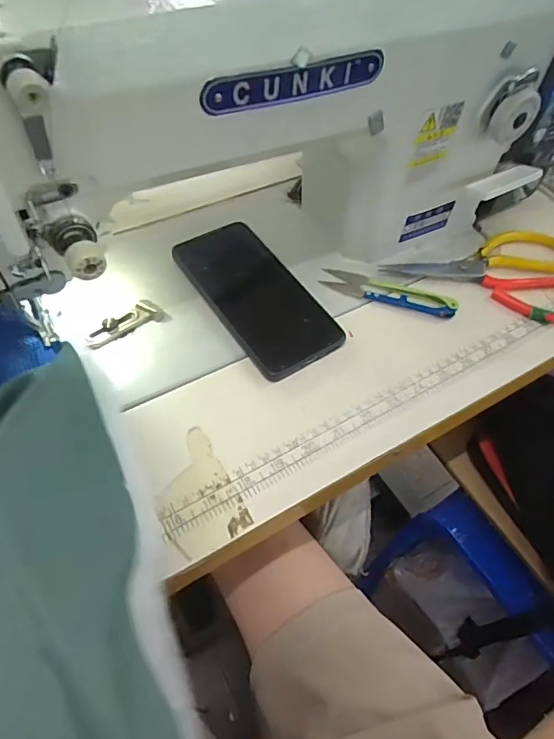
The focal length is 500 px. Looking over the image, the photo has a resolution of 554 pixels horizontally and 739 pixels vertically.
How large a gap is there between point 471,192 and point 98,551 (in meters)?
0.380

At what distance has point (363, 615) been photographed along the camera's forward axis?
471 millimetres

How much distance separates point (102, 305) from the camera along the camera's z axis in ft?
1.363

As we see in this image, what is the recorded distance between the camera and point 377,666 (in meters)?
0.444

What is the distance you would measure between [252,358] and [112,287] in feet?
0.471

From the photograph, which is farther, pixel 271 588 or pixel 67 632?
pixel 271 588

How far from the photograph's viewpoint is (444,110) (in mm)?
356

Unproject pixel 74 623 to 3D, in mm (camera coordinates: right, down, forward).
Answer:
(-81, 101, 198)

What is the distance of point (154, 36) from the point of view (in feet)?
0.780

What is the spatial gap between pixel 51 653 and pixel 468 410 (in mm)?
312

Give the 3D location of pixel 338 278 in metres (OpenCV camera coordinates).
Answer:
(0.055, -0.081, 0.440)

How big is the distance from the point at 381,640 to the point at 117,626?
331 millimetres

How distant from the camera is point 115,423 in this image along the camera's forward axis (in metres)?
0.288

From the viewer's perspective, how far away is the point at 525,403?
0.581 m

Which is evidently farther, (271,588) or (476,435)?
(476,435)

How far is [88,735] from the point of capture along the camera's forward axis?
0.183m

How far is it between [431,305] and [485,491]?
0.267 meters

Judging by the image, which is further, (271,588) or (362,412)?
(271,588)

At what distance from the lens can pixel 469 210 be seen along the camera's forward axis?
1.529 ft

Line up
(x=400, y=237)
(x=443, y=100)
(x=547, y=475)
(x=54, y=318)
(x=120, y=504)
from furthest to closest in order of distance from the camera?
(x=547, y=475) > (x=400, y=237) > (x=54, y=318) > (x=443, y=100) > (x=120, y=504)

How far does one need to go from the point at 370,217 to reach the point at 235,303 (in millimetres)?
137

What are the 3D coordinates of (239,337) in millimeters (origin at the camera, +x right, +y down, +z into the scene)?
(-29, -25, 390)

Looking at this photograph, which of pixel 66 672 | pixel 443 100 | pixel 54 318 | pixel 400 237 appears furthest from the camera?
pixel 400 237
